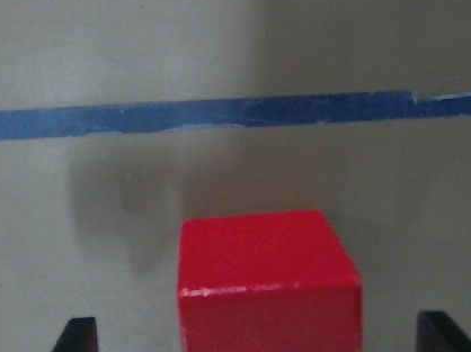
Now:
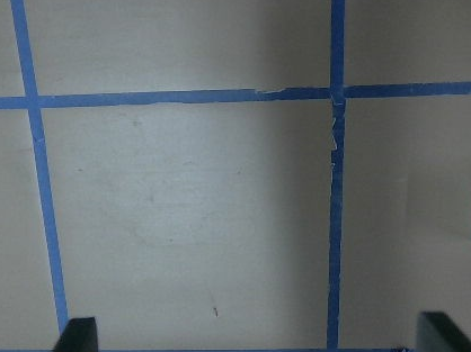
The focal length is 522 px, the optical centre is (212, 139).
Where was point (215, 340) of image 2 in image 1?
out of view
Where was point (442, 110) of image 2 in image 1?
out of view
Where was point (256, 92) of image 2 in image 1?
[412, 99]
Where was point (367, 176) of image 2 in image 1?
out of view
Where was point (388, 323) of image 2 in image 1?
out of view
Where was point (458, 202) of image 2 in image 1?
out of view
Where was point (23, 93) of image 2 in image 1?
out of view
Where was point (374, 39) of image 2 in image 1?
out of view
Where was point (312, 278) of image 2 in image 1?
out of view
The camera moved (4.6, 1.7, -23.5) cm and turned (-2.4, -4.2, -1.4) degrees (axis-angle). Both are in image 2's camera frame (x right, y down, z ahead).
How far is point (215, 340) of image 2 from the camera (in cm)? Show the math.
Match in image 1: out of view, so can't triangulate
Depth by eye ≈ 46.9 cm
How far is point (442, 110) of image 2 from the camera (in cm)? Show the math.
Match in image 1: out of view, so can't triangulate
Depth by eye ≈ 40.0 cm
